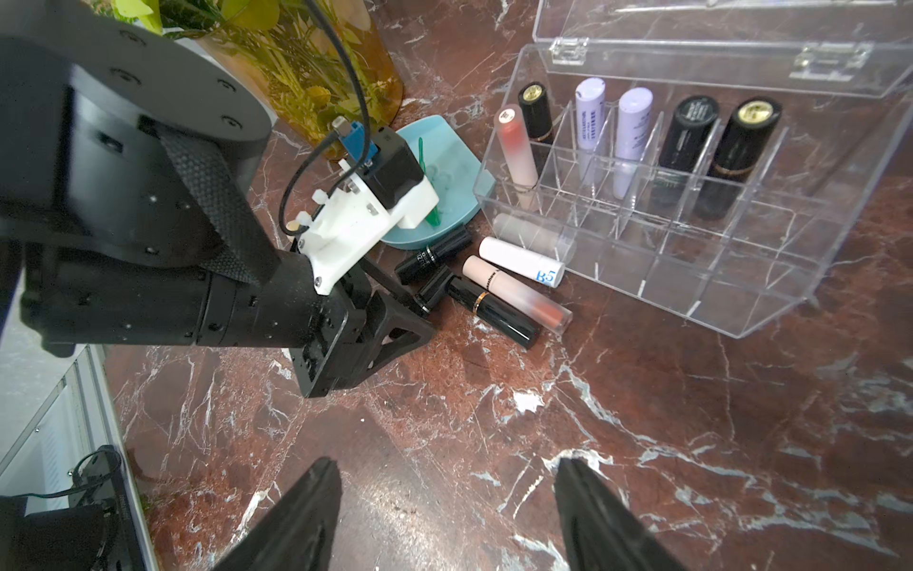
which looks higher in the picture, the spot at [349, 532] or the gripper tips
The gripper tips are higher in the picture.

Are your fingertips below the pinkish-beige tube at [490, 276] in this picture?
Yes.

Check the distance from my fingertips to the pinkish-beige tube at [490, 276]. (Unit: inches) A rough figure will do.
Estimated at 7 in.

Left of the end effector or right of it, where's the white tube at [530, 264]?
Right for the white tube at [530, 264].

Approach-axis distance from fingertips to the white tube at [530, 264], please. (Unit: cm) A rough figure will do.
16 cm or so.

